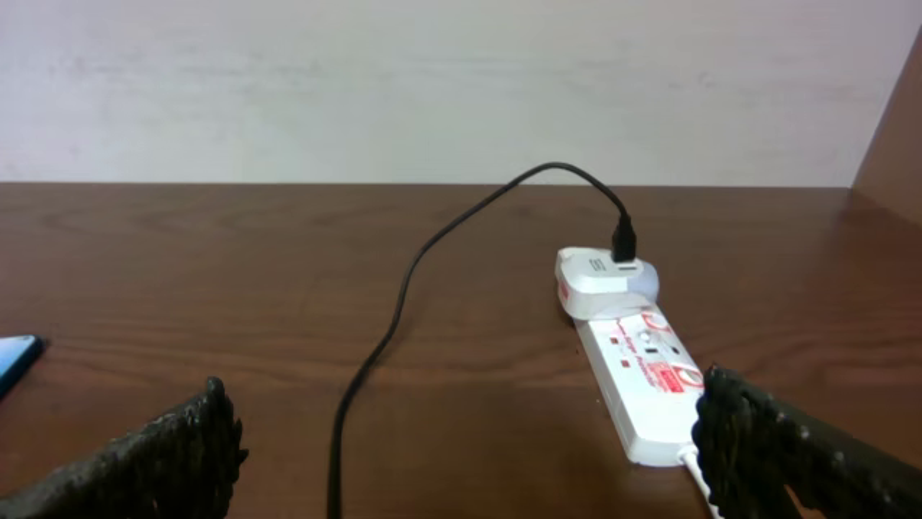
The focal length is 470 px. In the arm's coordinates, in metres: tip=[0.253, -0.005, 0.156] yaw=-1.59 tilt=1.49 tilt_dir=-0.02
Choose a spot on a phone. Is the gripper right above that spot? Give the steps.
Phone: at (26, 346)
Spot straight below the gripper: below the picture
Gap right in the picture ≈ -0.308 m
Gap up in the picture ≈ 0.191 m
Picture right, in the arm's axes = (cos(yaw), sin(yaw)) = (cos(-1.59), sin(-1.59)) = (-0.019, -1.000)
Picture up, in the arm's axes = (-sin(yaw), cos(yaw)) = (1.000, -0.019)
Move = gap right · picture right + gap up · picture up = -0.308 · (-0.019, -1.000) + 0.191 · (1.000, -0.019) = (0.197, 0.304) m
Target = tip + move = (0.253, -0.005) + (0.197, 0.304) = (0.450, 0.299) m
Length of the move = √(0.197² + 0.304²) = 0.362 m
Lined up (within 0.02 m)? 0.362 ≥ 0.02, so no
